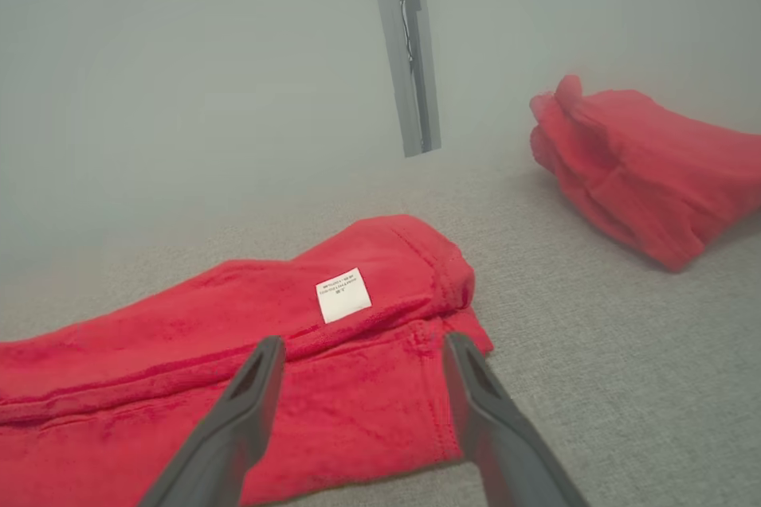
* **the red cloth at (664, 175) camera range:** 192 mm
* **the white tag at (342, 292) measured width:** 25 mm
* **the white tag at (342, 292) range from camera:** 203 mm
